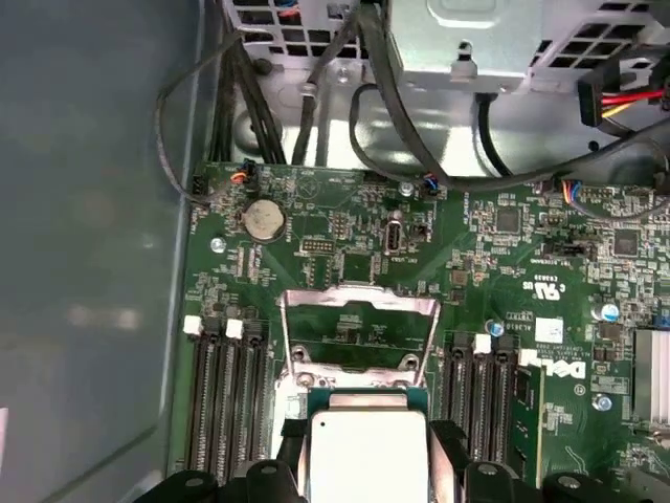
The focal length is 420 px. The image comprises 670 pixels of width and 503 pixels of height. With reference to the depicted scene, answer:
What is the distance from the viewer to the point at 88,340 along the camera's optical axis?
0.145 m

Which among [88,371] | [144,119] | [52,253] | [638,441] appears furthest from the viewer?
[638,441]

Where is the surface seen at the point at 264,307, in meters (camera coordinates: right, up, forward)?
(-0.035, -0.025, 0.211)

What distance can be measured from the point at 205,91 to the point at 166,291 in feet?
0.362

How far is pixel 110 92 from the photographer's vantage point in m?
0.147

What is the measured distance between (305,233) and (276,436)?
102 mm

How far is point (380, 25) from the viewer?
0.145m

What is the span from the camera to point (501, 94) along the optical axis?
0.226 meters

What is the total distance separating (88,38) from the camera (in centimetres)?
13.4

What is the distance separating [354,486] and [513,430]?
90 millimetres

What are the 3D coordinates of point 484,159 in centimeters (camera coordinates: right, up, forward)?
(8.2, 5.3, 22.4)

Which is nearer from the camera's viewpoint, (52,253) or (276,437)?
(52,253)

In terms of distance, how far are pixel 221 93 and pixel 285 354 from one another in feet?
0.491

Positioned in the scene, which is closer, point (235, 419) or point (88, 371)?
point (88, 371)

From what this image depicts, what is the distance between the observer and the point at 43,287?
0.400ft

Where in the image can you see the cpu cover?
(361, 300)

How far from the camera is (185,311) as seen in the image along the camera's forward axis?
21.3 centimetres

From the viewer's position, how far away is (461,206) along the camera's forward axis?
0.210 m
